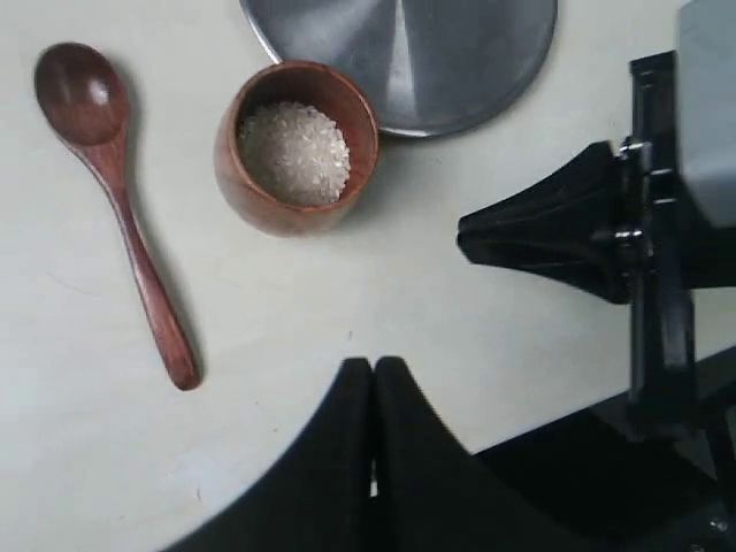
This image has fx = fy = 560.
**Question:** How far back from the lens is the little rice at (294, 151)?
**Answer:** 28.6 centimeters

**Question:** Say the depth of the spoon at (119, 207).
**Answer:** 28.6 centimeters

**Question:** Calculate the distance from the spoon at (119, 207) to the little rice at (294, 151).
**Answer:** 9.2 centimeters

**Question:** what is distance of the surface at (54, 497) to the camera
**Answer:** 27.0 centimeters

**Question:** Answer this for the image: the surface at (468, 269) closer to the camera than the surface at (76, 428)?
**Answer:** No

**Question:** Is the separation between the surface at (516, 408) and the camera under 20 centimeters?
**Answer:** No

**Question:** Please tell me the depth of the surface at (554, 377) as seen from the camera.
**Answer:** 35.5 centimeters

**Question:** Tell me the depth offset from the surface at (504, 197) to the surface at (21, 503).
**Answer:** -9.1 centimeters

